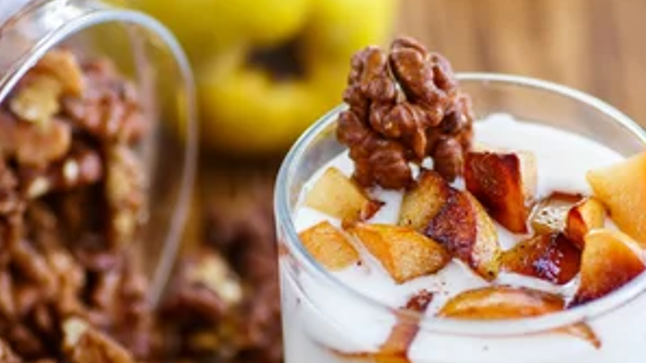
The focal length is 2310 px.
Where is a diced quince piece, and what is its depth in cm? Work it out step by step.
Pixel: (503, 303)
Edge pixels: (444, 305), (564, 301)
Size in the image = sqrt((564 - 444)^2 + (305 - 301)^2) = 120 px
Physical size: about 2.0 cm
Distance from the camera = focal length * physical size / size in the image = 2310 * 2.0 / 120 = 38.5 cm
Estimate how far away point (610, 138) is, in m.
0.43
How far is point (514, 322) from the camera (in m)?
0.38
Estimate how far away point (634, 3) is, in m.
0.60
